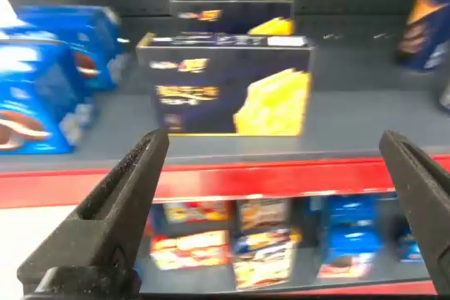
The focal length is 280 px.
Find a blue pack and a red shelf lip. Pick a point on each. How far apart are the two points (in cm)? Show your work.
Blue pack: at (34, 97), depth: about 24.8 cm
Red shelf lip: at (297, 178), depth: about 31.2 cm
Gap in the image plane: about 26.2 cm
Depth gap = 31.2 - 24.8 = 6.4 cm
Total distance = sqrt(gap in the image plane^2 + depth gap^2) = sqrt(26.2^2 + 6.4^2) = 27.0 cm
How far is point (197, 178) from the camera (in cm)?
30.3
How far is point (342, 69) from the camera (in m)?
0.454
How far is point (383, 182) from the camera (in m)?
0.322
